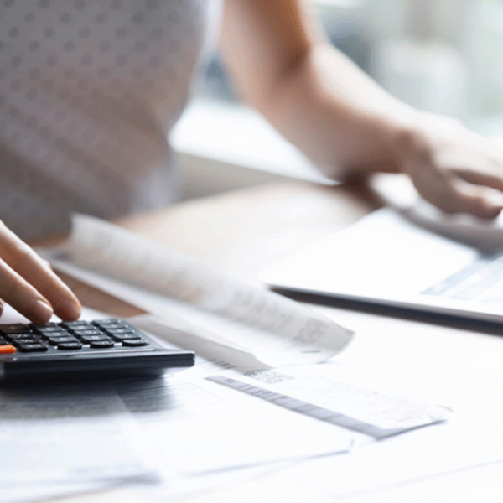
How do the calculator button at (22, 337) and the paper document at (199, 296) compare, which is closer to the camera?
The calculator button.
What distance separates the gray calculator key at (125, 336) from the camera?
Approx. 0.633 m.
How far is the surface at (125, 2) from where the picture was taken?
Approx. 1.009 m.
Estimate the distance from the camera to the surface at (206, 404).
Approx. 0.586 m.
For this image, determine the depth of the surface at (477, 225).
Approx. 0.908 m.
